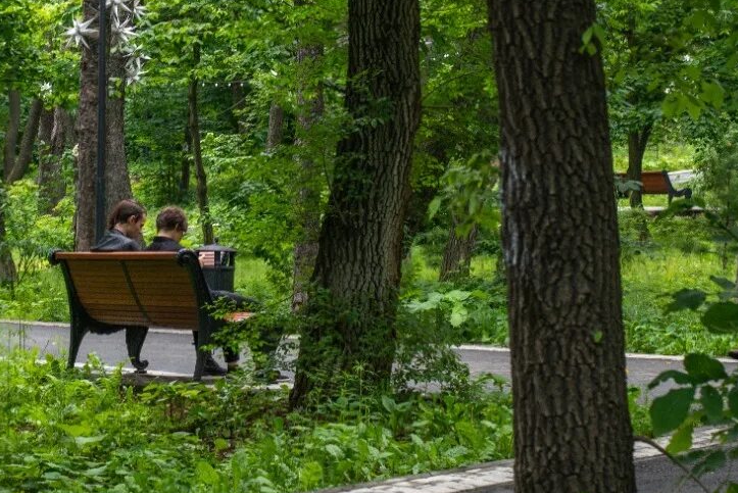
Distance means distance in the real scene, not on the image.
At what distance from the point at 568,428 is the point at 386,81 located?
7.27 meters

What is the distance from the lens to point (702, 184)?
16.5 feet

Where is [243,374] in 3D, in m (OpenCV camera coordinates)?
(-0.88, 0.90, 11.93)

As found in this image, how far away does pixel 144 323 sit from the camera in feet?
43.7

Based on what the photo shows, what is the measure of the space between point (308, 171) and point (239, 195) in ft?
8.07

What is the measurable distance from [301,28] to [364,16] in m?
1.21

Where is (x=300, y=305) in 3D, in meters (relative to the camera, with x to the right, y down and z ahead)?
(-0.49, 0.42, 12.03)

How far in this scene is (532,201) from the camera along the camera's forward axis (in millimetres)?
4341

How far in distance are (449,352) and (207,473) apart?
2752mm

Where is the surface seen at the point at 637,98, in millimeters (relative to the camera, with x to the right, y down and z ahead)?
(4417, -2437, 27901)

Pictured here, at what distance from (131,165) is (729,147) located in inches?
1692

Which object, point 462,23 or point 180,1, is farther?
point 180,1

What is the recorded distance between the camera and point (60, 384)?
12.2 metres

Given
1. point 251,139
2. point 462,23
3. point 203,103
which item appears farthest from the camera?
point 203,103

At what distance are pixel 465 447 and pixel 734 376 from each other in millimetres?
6197

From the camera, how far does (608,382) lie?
14.3ft

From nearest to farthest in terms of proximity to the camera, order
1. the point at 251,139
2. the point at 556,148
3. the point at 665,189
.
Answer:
the point at 556,148 → the point at 251,139 → the point at 665,189

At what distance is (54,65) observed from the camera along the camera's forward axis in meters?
30.1

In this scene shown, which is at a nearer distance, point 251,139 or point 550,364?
point 550,364

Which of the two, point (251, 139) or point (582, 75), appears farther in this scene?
point (251, 139)

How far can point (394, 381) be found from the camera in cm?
1151

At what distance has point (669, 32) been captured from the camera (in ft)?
17.6

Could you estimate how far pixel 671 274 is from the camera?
2584 cm
